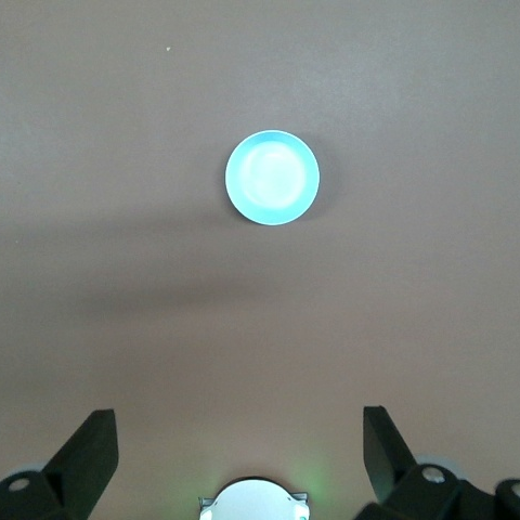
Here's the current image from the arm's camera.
- Report the depth value at the blue bowl. (Unit: metres)
- Roughly 0.578 m from the viewpoint.
- How wide is the blue bowl from the gripper's point of view? (Unit: metres)
- Maybe 0.124 m.
